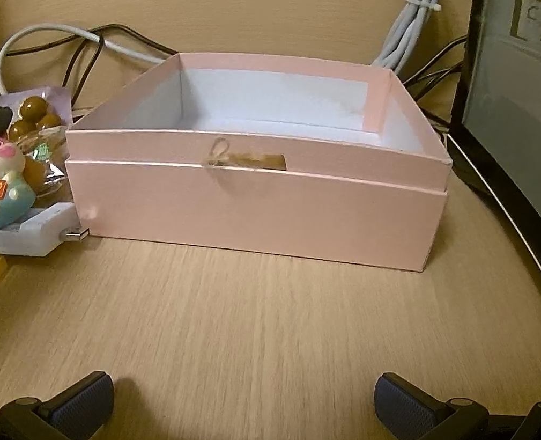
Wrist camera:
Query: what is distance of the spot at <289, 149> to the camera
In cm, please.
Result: 18.5 centimeters.
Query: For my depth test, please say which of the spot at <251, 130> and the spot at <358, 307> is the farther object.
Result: The spot at <251, 130>.
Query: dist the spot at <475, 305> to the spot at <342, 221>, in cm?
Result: 8.3 centimeters.
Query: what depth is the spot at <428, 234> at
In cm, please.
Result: 20.3 centimeters.
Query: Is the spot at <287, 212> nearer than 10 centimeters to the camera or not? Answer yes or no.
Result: No.
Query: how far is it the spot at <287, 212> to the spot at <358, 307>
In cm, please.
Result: 5.7 centimeters.
